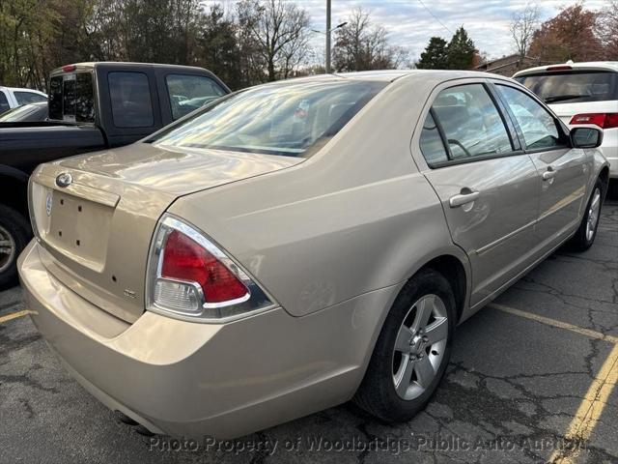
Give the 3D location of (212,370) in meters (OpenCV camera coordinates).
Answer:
(-0.30, 0.43, 1.53)

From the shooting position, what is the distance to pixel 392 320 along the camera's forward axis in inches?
80.4

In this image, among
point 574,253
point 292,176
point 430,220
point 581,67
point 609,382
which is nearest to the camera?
point 292,176

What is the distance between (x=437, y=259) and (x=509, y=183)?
83cm

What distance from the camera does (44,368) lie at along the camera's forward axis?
2.85m

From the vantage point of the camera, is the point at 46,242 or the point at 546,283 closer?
the point at 46,242

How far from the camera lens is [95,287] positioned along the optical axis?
6.24 feet

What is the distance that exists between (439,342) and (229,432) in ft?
3.96

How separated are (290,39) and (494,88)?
47174 millimetres

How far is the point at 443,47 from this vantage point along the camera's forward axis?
6925 cm

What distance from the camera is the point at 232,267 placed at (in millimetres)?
1557

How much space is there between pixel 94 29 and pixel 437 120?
3560 centimetres

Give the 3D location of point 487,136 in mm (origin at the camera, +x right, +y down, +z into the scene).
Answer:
(1045, -558, 2889)

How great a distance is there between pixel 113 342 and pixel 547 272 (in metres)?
3.82

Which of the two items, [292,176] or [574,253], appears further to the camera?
[574,253]

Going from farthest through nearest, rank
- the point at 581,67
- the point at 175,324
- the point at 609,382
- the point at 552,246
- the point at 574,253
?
the point at 581,67 → the point at 574,253 → the point at 552,246 → the point at 609,382 → the point at 175,324

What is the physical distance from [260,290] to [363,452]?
104cm

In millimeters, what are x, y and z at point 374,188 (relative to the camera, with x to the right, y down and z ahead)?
(266, -175, 2012)

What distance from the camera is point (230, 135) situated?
2.48m

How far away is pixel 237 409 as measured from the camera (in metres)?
1.63

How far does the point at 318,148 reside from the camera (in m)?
2.06

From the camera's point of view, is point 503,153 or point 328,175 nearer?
point 328,175

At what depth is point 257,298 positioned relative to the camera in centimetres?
158
